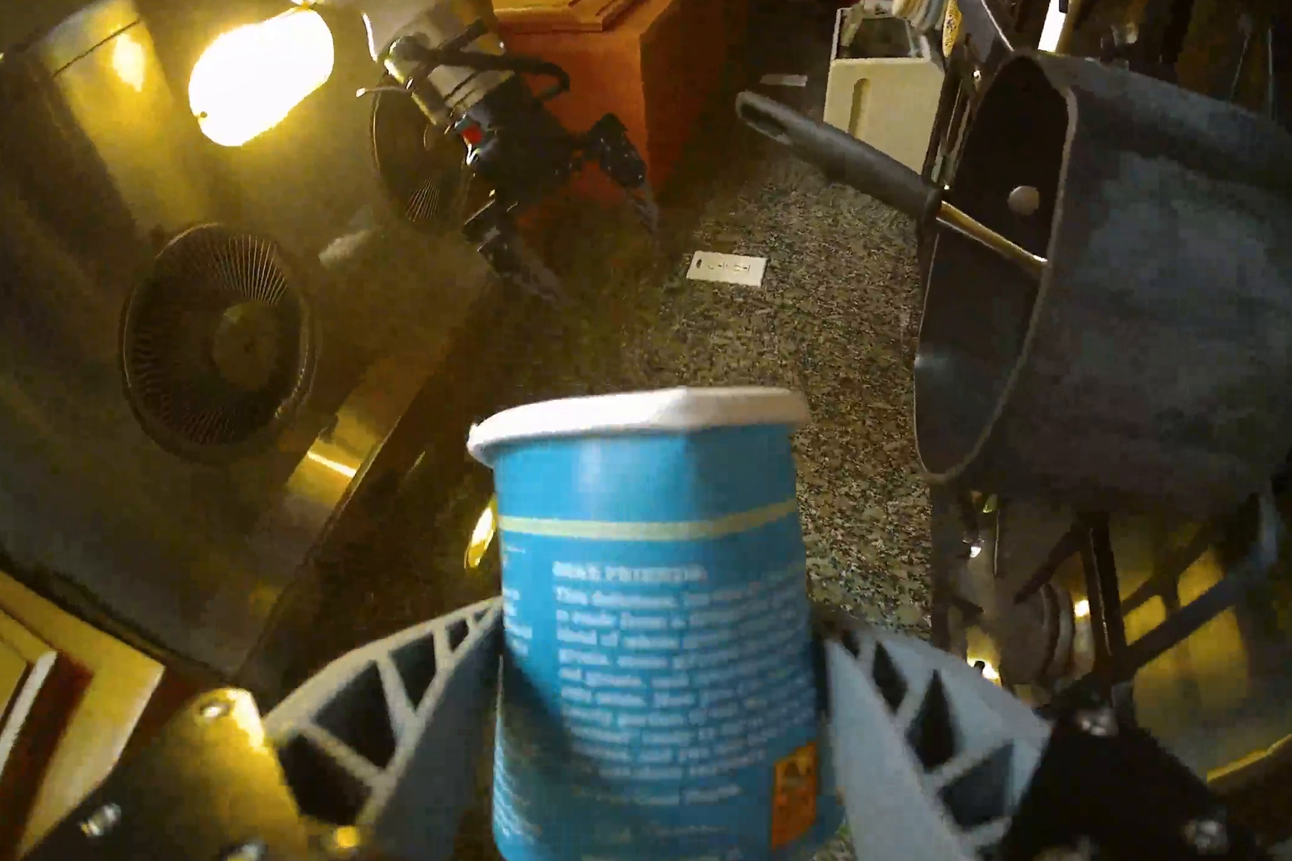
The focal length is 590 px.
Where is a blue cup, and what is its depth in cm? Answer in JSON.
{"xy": [662, 754], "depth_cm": 8.5}
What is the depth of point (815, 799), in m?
0.094
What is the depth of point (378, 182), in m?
0.645
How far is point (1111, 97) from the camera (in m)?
0.126
